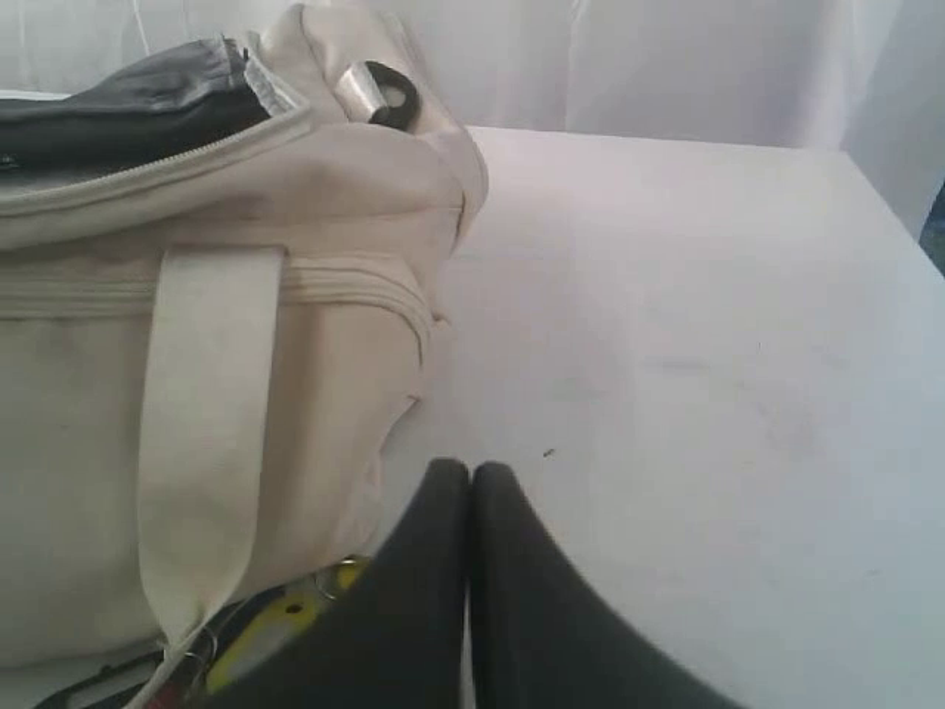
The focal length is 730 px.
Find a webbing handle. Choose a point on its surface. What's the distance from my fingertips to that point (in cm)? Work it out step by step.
Where the fingertips would meet: pixel (468, 517), depth: about 12.0 cm
Webbing handle: pixel (200, 443), depth: about 22.4 cm
Ahead = object depth - fingertip depth = 22.4 - 12.0 = 10.4 cm
Right of the fingertips: about -8.3 cm
Down from the fingertips: about 0.5 cm
Total distance = sqrt(ahead^2 + right^2 + down^2) = sqrt(10.4^2 + (-8.3)^2 + 0.5^2) = 13.3 cm
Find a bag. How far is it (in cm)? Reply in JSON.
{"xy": [222, 296], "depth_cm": 23.5}
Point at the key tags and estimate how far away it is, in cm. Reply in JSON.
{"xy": [273, 627], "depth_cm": 26.0}
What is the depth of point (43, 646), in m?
0.242
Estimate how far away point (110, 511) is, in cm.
23.5
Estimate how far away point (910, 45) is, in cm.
69.3
